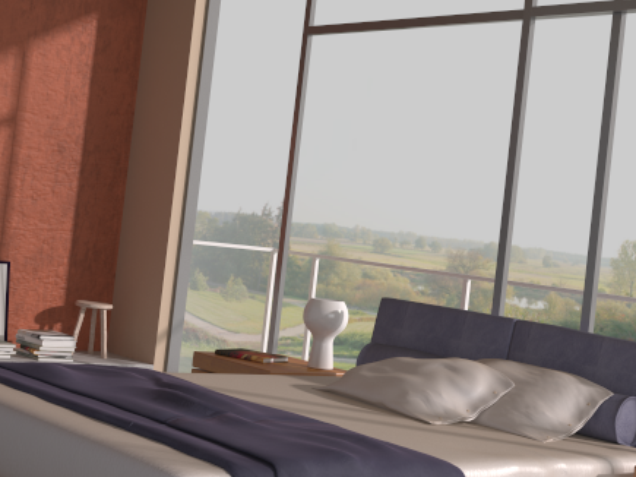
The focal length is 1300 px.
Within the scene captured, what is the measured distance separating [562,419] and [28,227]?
4352 mm

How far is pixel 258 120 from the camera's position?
25166mm

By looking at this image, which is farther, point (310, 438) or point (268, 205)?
point (268, 205)

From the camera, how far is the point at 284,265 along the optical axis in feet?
24.9

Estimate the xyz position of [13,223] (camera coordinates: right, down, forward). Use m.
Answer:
(-1.93, -0.10, 8.16)

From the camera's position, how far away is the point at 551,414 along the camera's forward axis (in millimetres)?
4970

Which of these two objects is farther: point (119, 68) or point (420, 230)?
point (420, 230)

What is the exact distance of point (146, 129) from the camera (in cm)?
855

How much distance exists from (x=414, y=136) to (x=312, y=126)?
1.99m

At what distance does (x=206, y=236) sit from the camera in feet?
82.5

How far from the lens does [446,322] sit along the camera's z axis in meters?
5.93

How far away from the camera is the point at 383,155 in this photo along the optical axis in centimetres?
2521

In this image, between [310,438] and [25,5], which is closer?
[310,438]

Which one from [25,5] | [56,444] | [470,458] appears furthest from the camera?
[25,5]

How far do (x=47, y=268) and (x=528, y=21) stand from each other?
3.68 metres

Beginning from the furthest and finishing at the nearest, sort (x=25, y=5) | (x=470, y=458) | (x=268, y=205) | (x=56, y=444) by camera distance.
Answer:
(x=268, y=205) → (x=25, y=5) → (x=470, y=458) → (x=56, y=444)

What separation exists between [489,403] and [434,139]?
2038 cm

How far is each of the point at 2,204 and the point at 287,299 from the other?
17.2m

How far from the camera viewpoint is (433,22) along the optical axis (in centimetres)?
680

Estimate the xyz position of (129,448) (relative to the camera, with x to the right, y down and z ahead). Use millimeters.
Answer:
(-539, 598, 3707)

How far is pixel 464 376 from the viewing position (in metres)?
5.16

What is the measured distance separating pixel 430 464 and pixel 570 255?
21.8 metres

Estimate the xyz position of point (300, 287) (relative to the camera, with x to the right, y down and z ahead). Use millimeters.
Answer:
(-346, 944, 25214)
